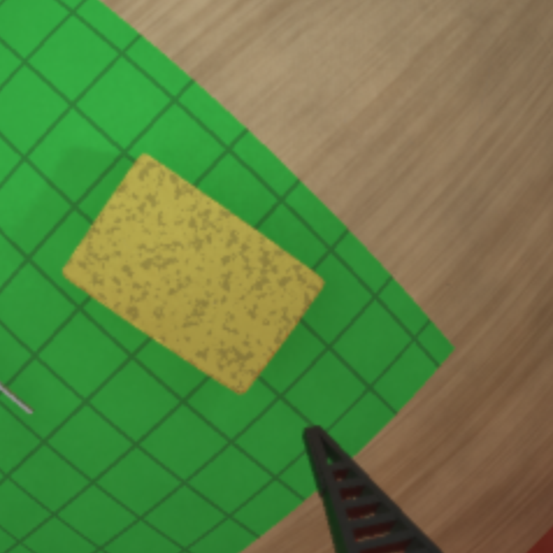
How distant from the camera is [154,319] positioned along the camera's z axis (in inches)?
8.54

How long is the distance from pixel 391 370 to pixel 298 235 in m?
0.100

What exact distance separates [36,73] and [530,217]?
1.030 feet

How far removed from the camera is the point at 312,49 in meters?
0.246

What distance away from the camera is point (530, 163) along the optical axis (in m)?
0.286

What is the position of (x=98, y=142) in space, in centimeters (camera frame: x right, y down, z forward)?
(-9.0, -6.9, 22.8)

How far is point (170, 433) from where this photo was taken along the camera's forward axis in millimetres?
259

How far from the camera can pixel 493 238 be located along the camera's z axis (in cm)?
28.6

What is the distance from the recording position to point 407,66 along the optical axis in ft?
0.849

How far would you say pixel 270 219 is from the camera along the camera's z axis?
0.252 m

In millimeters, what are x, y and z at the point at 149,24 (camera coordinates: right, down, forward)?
(-63, -135, 225)

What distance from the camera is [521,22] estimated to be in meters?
0.273

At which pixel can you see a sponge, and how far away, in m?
[191, 275], 0.218 m
